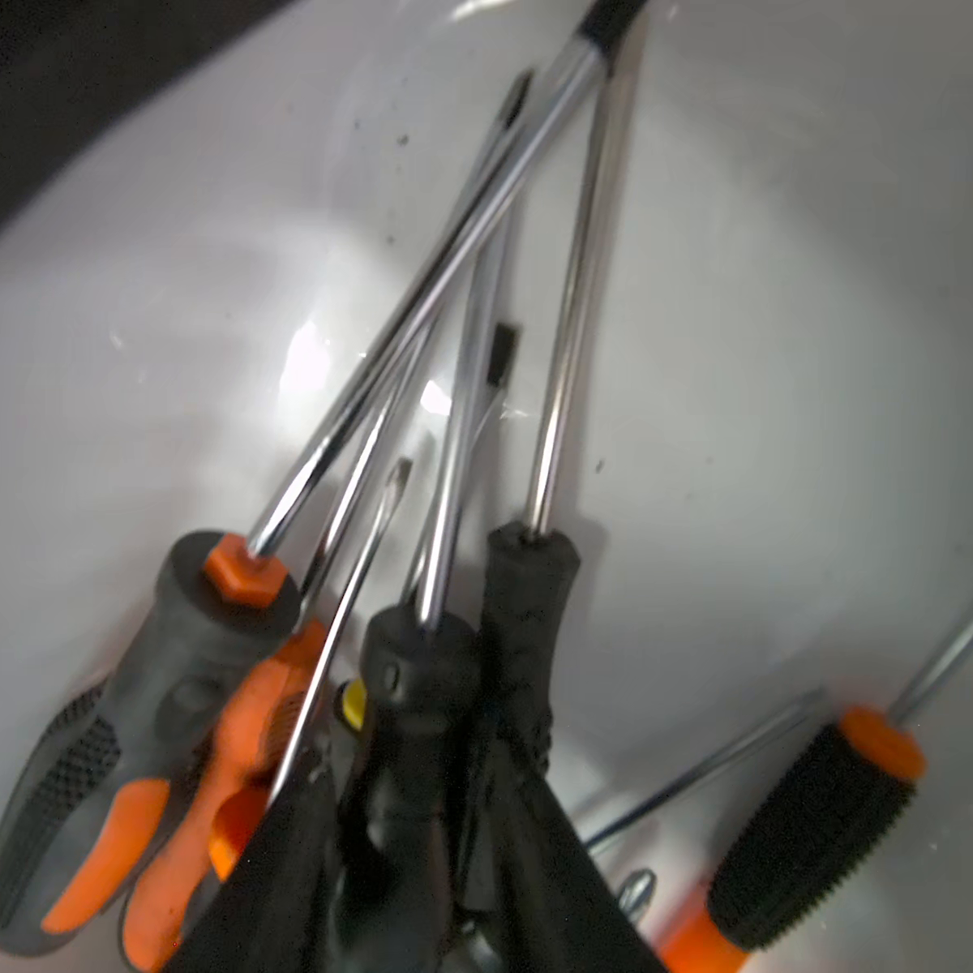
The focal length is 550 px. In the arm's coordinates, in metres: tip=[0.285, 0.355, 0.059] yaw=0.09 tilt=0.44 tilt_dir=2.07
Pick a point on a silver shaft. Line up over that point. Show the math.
Silver shaft: pixel (612, 109)
Where the gripper would land: (409, 787)
Gap right in the image ~ 0.030 m
Gap up in the image ~ 0.100 m
Image right, in the arm's axes = (cos(yaw), sin(yaw)) = (cos(0.09), sin(0.09)) = (0.996, 0.090)
Image up, in the arm's axes = (-sin(yaw), cos(yaw)) = (-0.090, 0.996)
Move = gap right * image right + gap up * image up = 0.030 * (0.996, 0.090) + 0.100 * (-0.090, 0.996) = (0.021, 0.102) m
Goal = tip + move = (0.285, 0.355) + (0.021, 0.102) = (0.306, 0.457) m
Length of the move = sqrt(0.021**2 + 0.102**2) = 0.104 m
Lined up already (within 0.02 m)? 0.104 >= 0.02, so no
